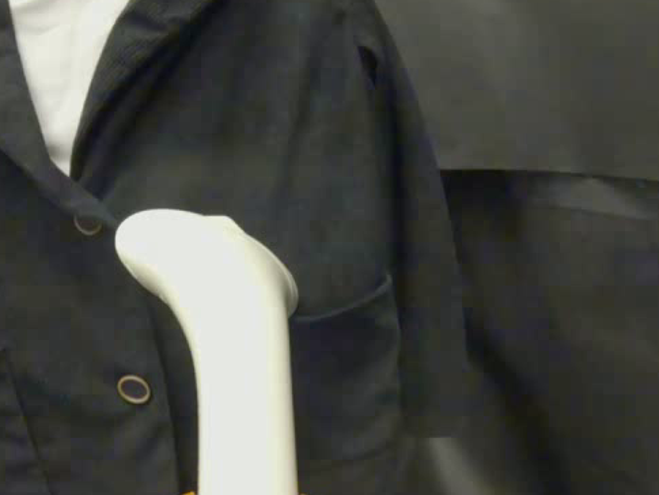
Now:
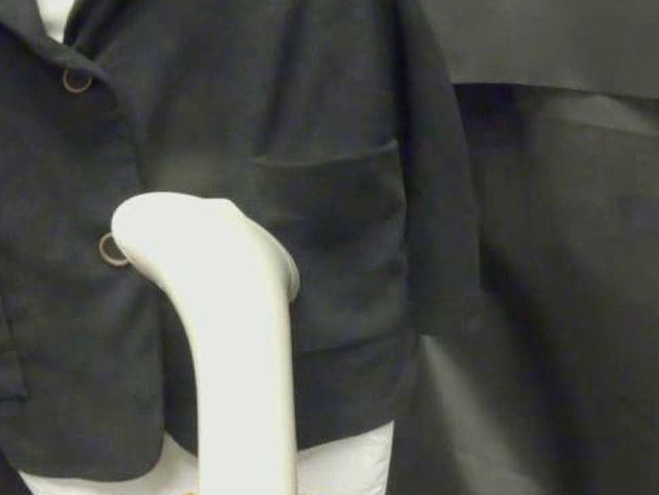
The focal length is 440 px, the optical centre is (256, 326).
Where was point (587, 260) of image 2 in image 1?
[574, 341]
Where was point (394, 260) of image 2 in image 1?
[389, 382]
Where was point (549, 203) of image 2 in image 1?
[538, 288]
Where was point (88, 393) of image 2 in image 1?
out of view
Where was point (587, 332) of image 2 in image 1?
[574, 407]
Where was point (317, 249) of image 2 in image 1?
[318, 380]
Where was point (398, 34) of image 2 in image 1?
[396, 153]
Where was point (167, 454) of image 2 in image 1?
out of view
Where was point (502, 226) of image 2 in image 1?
[492, 309]
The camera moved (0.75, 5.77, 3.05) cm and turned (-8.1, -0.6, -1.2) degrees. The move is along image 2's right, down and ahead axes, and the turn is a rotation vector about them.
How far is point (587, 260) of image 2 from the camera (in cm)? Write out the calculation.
Same point in image 1: (574, 341)
Lens distortion: too large to triangulate
Estimated depth: about 39.8 cm
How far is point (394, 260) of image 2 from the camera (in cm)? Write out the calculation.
Same point in image 1: (389, 382)
Lens distortion: too large to triangulate
Estimated depth: about 28.7 cm
